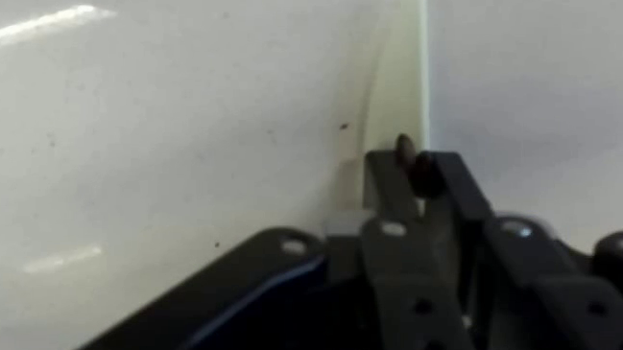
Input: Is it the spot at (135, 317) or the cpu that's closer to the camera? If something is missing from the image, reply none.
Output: none
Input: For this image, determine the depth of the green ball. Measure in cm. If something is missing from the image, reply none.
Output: none
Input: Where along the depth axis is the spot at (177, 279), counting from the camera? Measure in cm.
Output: 18.4
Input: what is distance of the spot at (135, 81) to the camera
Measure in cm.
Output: 15.9
